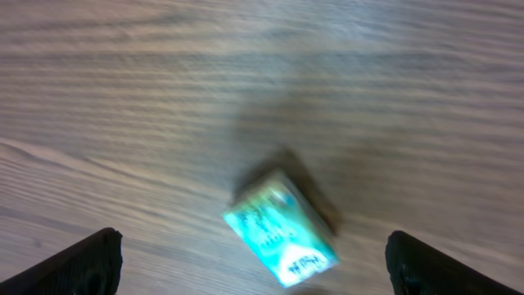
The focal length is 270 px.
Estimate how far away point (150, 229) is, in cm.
23.2
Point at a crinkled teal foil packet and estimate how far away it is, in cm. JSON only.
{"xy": [273, 220], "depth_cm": 17.7}
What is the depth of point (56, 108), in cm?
21.0
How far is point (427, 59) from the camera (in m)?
0.161
